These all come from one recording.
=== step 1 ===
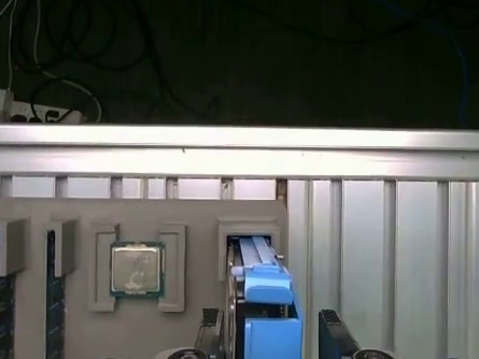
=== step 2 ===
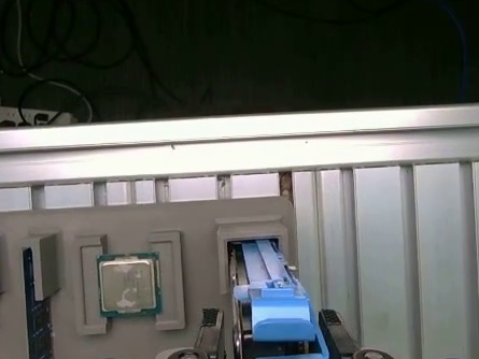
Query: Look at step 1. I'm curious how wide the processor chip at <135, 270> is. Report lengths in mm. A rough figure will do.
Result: 35 millimetres.
